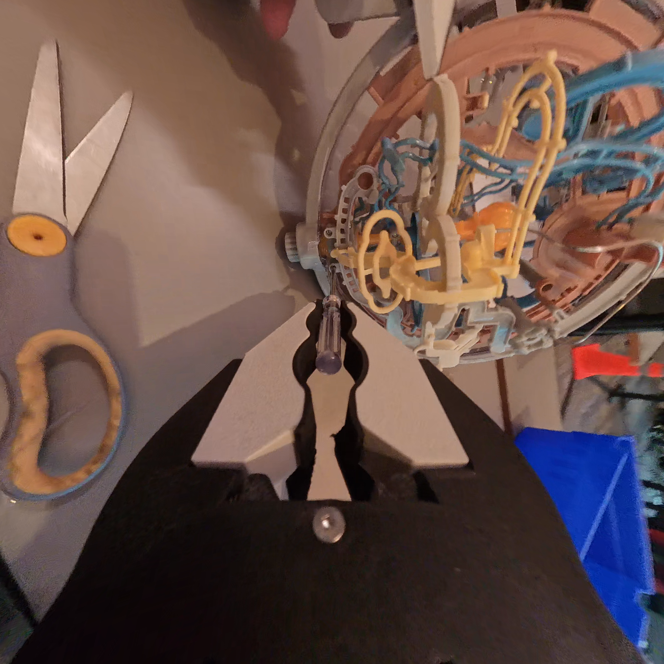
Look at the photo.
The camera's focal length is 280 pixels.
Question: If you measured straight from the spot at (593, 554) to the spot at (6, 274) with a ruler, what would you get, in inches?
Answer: 24.6 in.

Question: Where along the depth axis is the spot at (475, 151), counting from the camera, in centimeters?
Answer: 12.5 cm.

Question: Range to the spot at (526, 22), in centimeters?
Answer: 12.0 cm.

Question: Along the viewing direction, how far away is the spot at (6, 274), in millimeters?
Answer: 109 mm.

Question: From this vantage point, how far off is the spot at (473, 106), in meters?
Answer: 0.135 m.

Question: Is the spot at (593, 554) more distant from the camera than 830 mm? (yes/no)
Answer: No.

